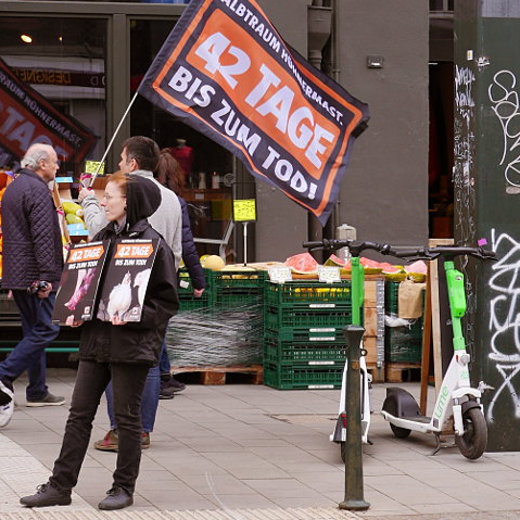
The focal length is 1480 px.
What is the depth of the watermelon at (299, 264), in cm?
1337.5
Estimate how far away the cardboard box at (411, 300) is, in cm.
1295.3
